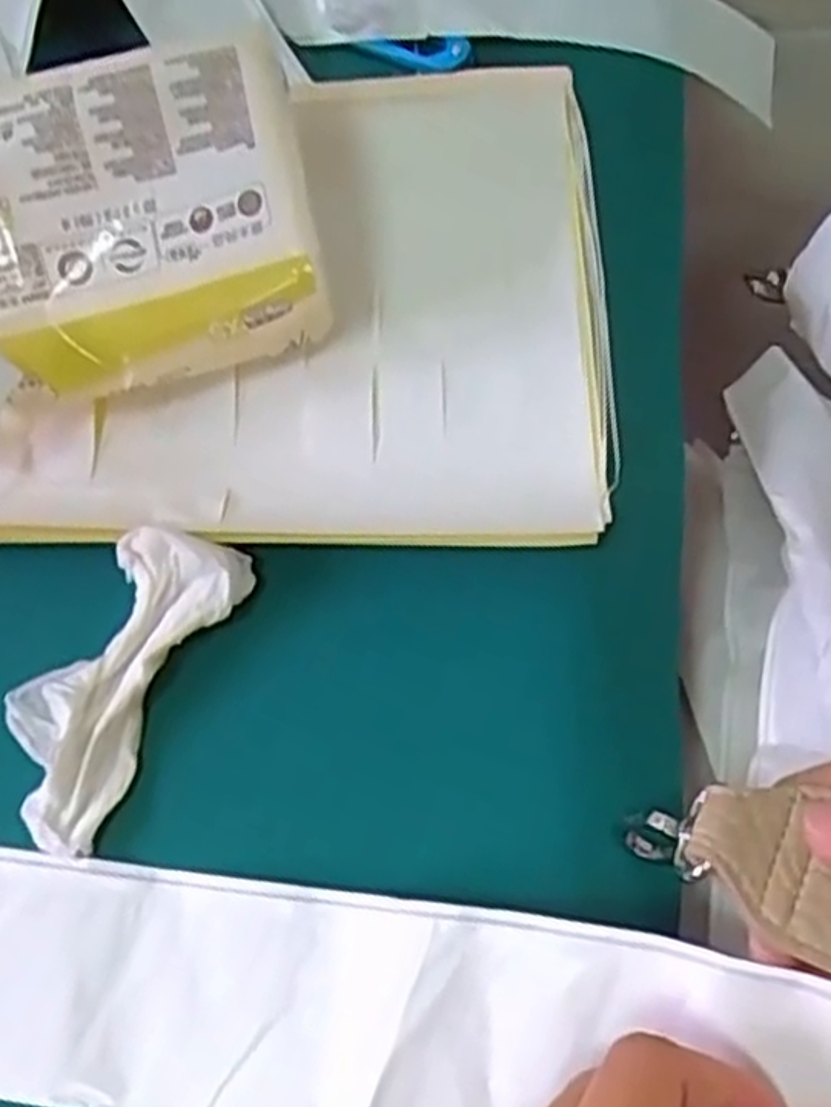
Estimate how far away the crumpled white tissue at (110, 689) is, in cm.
30.9
